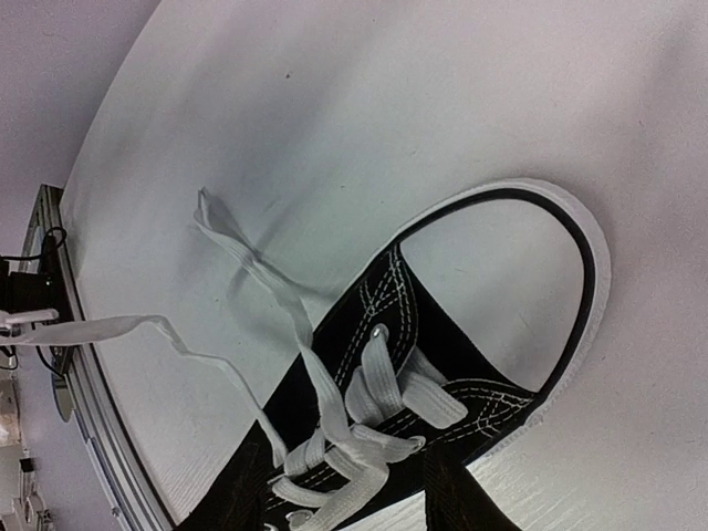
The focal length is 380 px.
Q1. From the camera, how far is the surface at (559, 410), in cm? No need to be exact. Digits only.
A1. 13

Q2. How far does the camera sit from the surface at (341, 137), in cm? No need to be exact. Digits only.
A2. 20

Q3. camera to the surface at (621, 126) distance pls
I need it in cm. No need to be exact. Digits only.
A3. 12

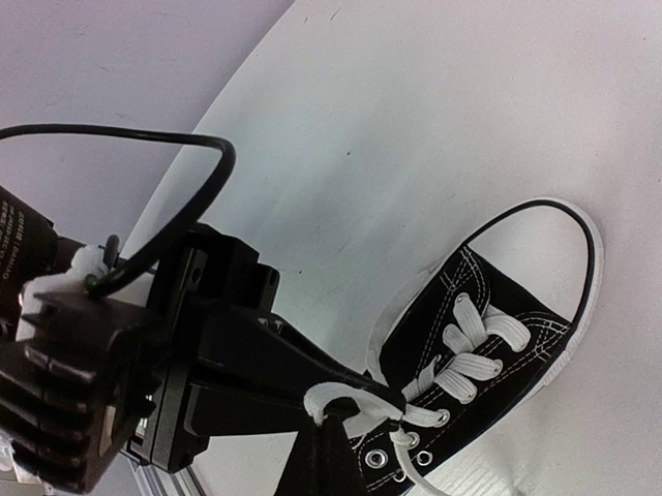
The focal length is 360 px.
Q4. From the camera, how far is the surface at (202, 477), in cm? No need to be exact. Digits only.
A4. 28

Q5. How far does the camera sit from the surface at (567, 159), in cm? No need to be exact. Digits only.
A5. 19

Q6. camera to the surface at (599, 272) distance pls
I need it in cm. No need to be exact. Digits only.
A6. 14

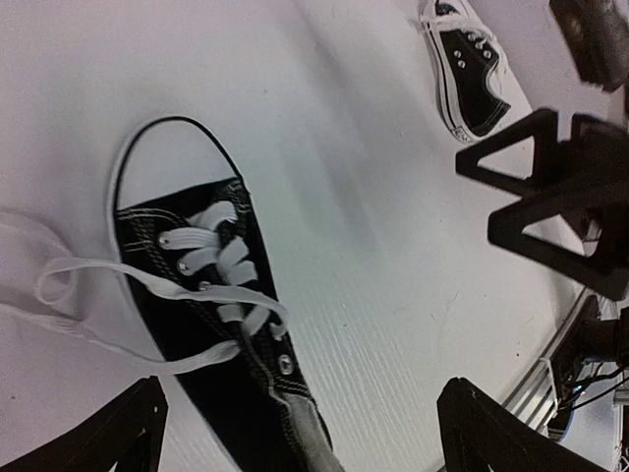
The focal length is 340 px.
Q7. From the camera, how far is the surface at (460, 265), in cm? No need to be exact. Digits only.
A7. 30

Q8. How far does the camera sit from the surface at (82, 364), in cm? No need to be exact. Digits only.
A8. 16

Q9. camera to the surface at (216, 170) distance pls
I need it in cm. No need to be exact. Digits only.
A9. 18

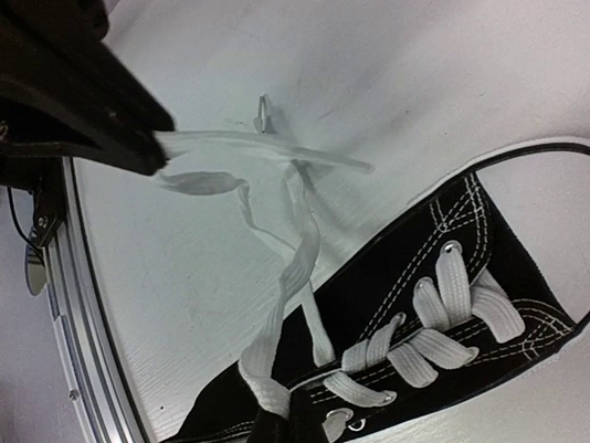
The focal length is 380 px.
Q10. From the camera, how far is the surface at (371, 377), in cm? No need to be exact. Digits only.
A10. 12

Q11. How far does the camera sit from the surface at (9, 422), in cm? No need to be exact. Digits only.
A11. 45

Q12. camera to the surface at (323, 107) distance pls
I need it in cm. No need to be exact. Digits only.
A12. 22

